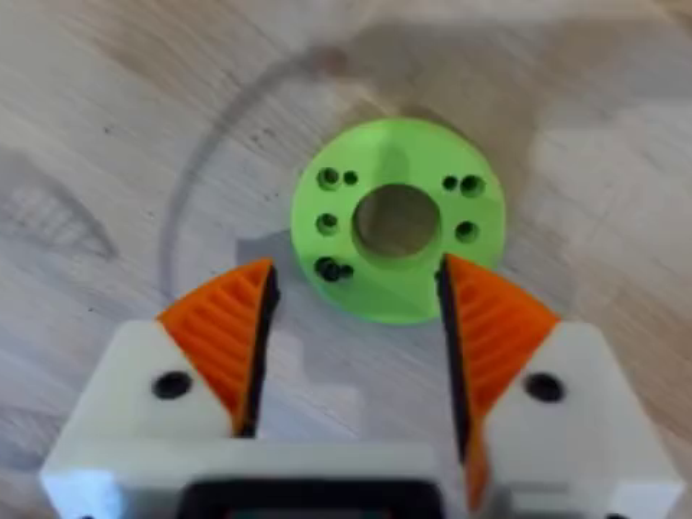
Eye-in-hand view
What is the distance between the camera and the point at [219, 29]?
About 21.7cm.

What distance separates the point at [101, 250] from the camera?
About 25.0cm.

How far do you reckon the point at [310, 90] is from the point at [603, 286]?
About 15.7cm.

Estimate the camera's range to the point at [310, 90].
About 22.2cm.

Depth of the point at [315, 68] from the viewer?
About 21.9cm.

How far is the point at [603, 286] from me, looking through this camera?
About 24.0cm.

